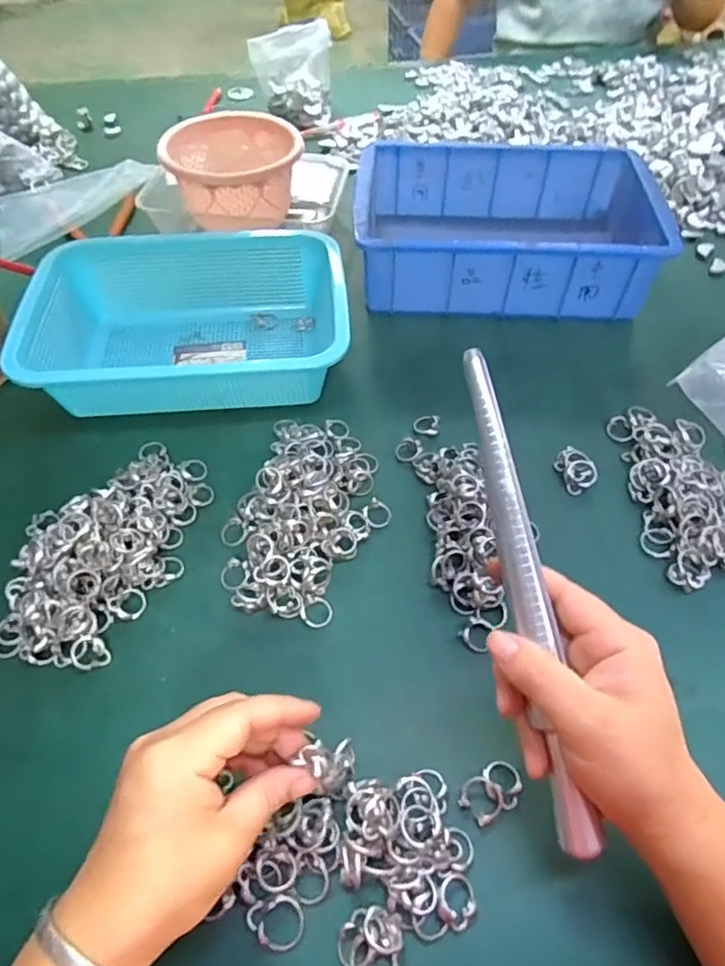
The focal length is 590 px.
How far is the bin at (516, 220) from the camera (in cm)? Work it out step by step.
Opposite edges: (354, 226), (680, 236)
True size: about 34.8 cm
Size in the image = sqrt((680 - 354)^2 + (236 - 226)^2) = 326 px
Distance = focal length * true size / size in the image = 590 * 34.8 / 326 = 63.0 cm
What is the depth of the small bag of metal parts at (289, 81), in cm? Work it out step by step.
Opposite edges: (303, 22), (302, 129)
True size: about 15.2 cm
Size in the image = sqrt((303 - 302)^2 + (129 - 22)^2) = 107 px
Distance = focal length * true size / size in the image = 590 * 15.2 / 107 = 83.8 cm
